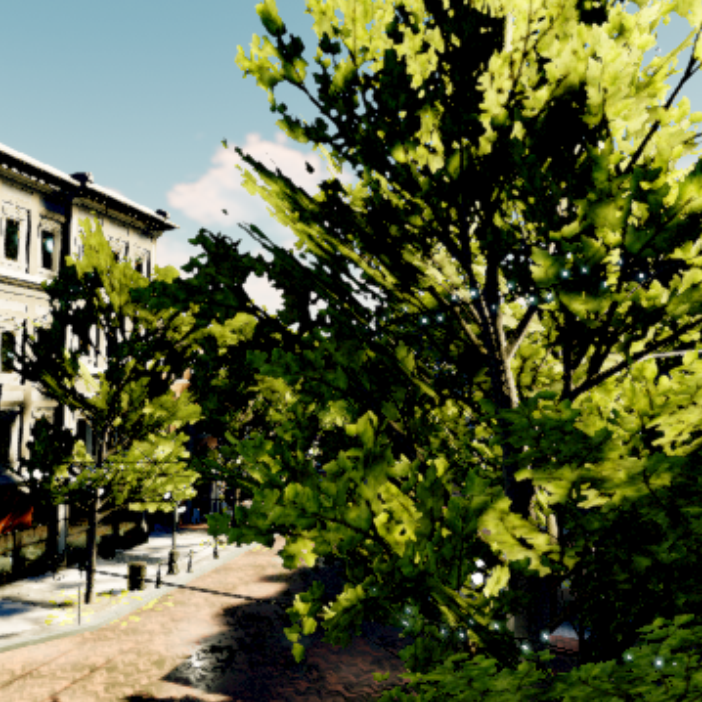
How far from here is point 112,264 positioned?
56.9ft

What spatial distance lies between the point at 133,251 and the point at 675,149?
2491 cm

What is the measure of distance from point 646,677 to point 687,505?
977mm

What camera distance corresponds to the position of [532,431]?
349 centimetres

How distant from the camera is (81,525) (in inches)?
895

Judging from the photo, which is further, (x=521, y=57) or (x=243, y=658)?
(x=243, y=658)

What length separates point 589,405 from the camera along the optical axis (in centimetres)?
566

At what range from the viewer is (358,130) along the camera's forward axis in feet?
16.3

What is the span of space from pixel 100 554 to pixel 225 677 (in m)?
10.9

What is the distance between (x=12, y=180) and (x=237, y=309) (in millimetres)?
19292

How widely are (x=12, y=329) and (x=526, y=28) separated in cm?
1997

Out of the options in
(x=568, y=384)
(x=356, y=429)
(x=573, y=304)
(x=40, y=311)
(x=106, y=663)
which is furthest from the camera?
(x=40, y=311)

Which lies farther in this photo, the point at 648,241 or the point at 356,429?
the point at 648,241

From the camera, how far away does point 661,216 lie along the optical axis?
370 cm

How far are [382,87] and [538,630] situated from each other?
4.12m

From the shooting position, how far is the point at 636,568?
410cm

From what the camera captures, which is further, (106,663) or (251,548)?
(251,548)

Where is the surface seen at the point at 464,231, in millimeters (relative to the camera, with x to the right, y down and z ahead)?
(807, -866, 4752)

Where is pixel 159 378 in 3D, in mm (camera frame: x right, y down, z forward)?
(-5906, 861, 18587)

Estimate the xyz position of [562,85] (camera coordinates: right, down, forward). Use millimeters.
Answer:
(1408, -1798, 4512)

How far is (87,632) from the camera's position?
16.6 metres

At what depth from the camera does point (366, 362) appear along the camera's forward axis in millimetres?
5495

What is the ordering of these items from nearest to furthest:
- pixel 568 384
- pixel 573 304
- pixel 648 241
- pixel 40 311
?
pixel 648 241 → pixel 573 304 → pixel 568 384 → pixel 40 311
